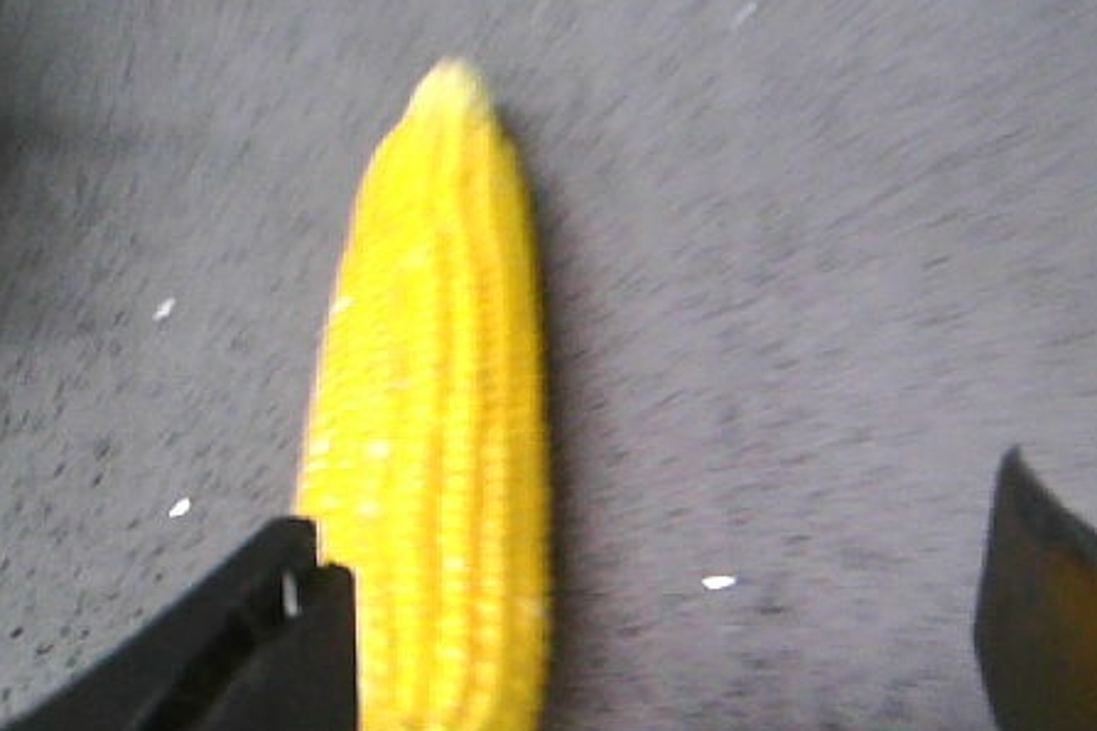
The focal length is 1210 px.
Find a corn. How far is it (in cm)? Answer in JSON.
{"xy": [423, 477], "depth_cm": 23.8}
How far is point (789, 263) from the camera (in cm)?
32.0
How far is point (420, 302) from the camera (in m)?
0.267
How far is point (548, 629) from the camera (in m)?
0.267
